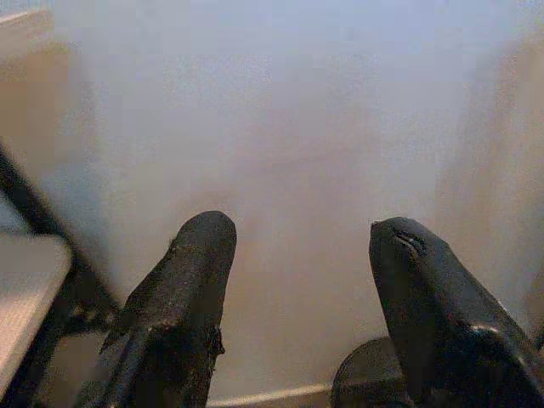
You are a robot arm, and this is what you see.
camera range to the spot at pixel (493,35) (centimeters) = 31
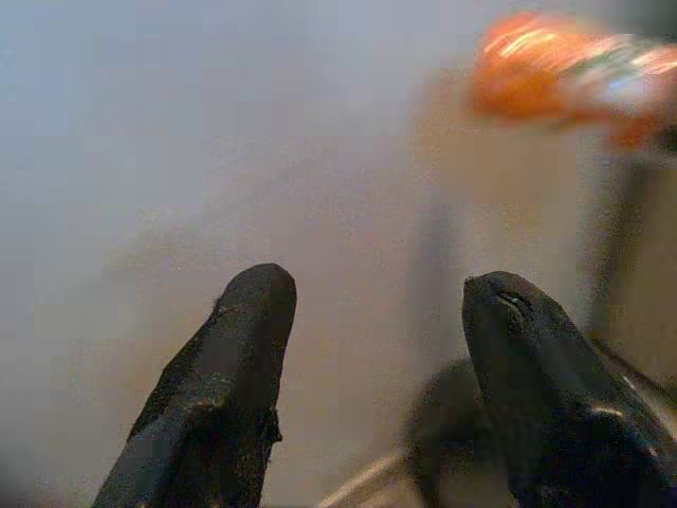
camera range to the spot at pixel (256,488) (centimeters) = 7
